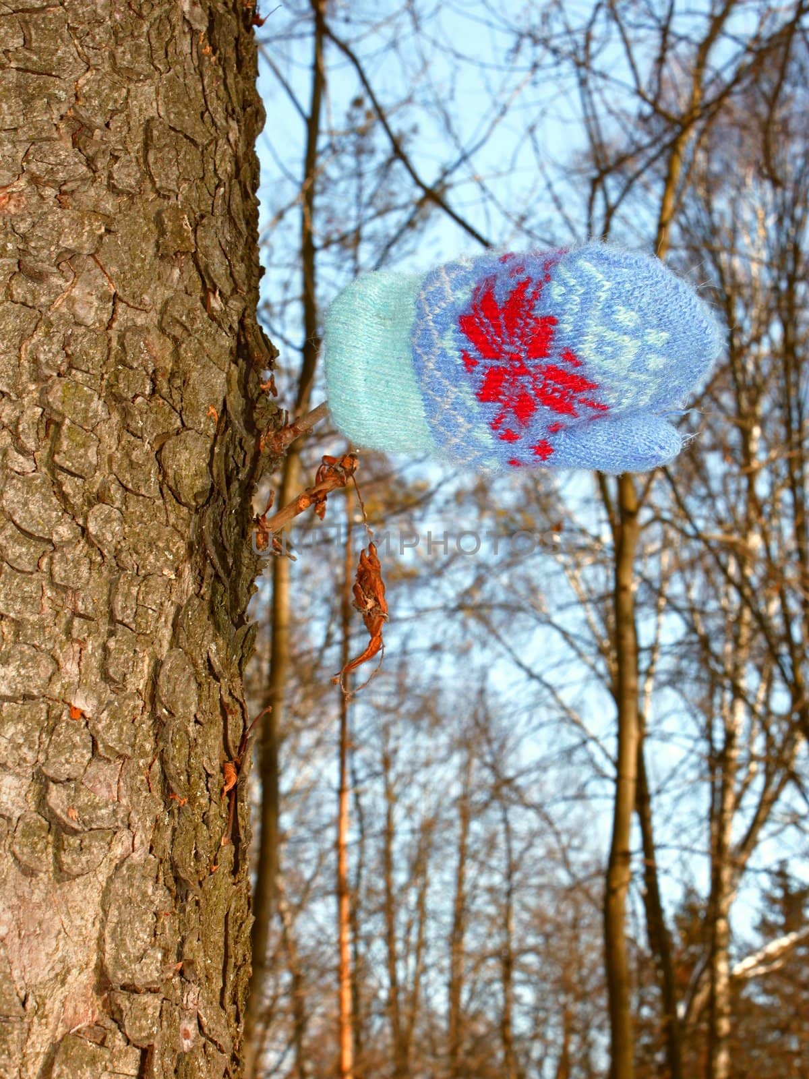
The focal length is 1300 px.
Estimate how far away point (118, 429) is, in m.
0.56
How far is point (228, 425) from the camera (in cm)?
61.2
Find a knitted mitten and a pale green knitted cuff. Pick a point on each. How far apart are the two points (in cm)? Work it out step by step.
Knitted mitten: pixel (521, 359), depth ≈ 65.2 cm
Pale green knitted cuff: pixel (375, 365), depth ≈ 69.0 cm
Offset in the image plane ≈ 7.4 cm
Depth offset = 69.0 − 65.2 = 3.8 cm
Distance = √(offset in the image plane² + depth offset²) = √(7.4² + 3.8²) = 8.3 cm
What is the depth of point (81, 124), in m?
0.58
